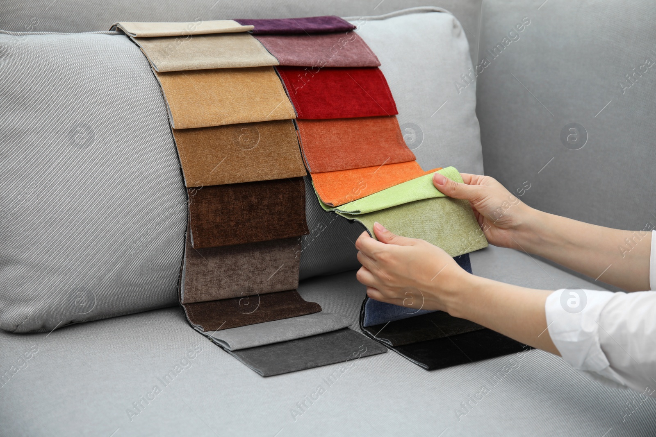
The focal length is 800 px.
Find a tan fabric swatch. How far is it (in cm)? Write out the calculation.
Position in the image: (205, 52)
Edges: (142, 50), (277, 60)
Span in the image = sqrt((277 - 142)**2 + (60 - 50)**2) = 135 px
Actual span ~ 18.3 cm
Depth = focal length * actual span / span in the image = 800 * 18.3 / 135 = 108.4 cm
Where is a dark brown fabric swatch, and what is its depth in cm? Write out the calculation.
Position in the image: (248, 311)
Edges: (187, 317), (317, 304)
Span in the image = sqrt((317 - 187)**2 + (317 - 304)**2) = 131 px
Actual span ~ 17.3 cm
Depth = focal length * actual span / span in the image = 800 * 17.3 / 131 = 105.6 cm
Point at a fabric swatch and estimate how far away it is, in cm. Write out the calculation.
Position in the image: (310, 352)
Edges: (232, 355), (383, 346)
Span in the image = sqrt((383 - 232)**2 + (355 - 346)**2) = 151 px
Actual span ~ 18.6 cm
Depth = focal length * actual span / span in the image = 800 * 18.6 / 151 = 98.5 cm
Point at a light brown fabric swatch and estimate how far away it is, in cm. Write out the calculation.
Position in the image: (224, 97)
Edges: (165, 97), (288, 98)
Span in the image = sqrt((288 - 165)**2 + (98 - 97)**2) = 123 px
Actual span ~ 16.3 cm
Depth = focal length * actual span / span in the image = 800 * 16.3 / 123 = 106.0 cm
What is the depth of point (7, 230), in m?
0.948
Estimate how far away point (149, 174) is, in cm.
100.3
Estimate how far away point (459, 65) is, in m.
1.273
